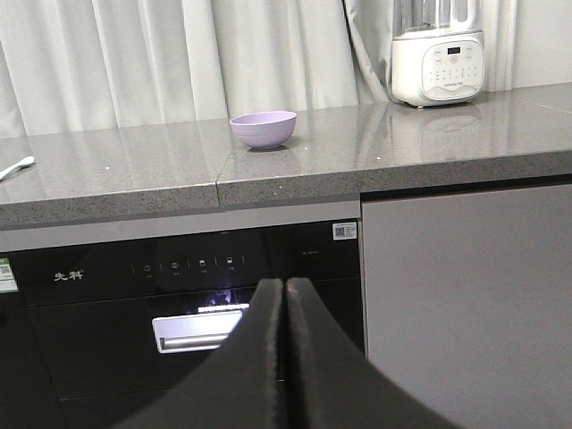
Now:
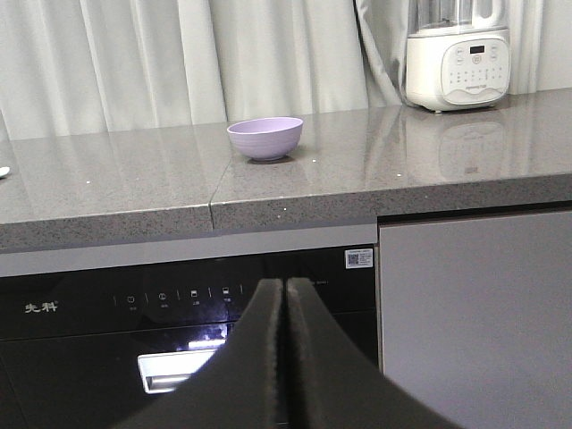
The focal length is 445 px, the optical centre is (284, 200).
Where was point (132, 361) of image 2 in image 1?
[147, 324]
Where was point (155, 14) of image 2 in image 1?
[162, 19]
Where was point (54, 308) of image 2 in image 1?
[80, 276]
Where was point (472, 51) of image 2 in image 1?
[449, 52]
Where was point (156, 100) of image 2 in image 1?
[163, 98]
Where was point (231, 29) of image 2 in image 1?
[232, 33]
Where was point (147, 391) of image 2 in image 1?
[161, 350]
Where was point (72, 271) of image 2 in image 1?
[96, 243]
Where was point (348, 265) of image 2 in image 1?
[335, 237]
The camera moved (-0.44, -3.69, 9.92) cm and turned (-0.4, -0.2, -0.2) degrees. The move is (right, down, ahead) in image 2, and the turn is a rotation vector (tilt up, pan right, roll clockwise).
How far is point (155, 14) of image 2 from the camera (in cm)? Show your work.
Match in image 1: (162, 19)
Lens distortion: small
Without the rotation = (162, 19) rotated by (0.4, 0.2, 0.2) degrees = (164, 15)
Disparity in x = 164 - 155 = 9 px, too small to triangulate
Depth by eye ≈ 110.8 cm
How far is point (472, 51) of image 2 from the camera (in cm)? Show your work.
Match in image 1: (449, 52)
Lens distortion: small
Without the rotation = (449, 52) rotated by (0.4, 0.2, 0.2) degrees = (452, 49)
Disparity in x = 452 - 472 = -20 px
Pixels from centre = 452 - 284 = 168 px
Depth = (focal length · move right - pixels from centre · move ahead) / disparity = (445 · (-0.44) - 168 · 9.92) / (-20) = (-195.8 - 1666.56) / (-20) = -1862.36 / (-20) = 93.1 cm
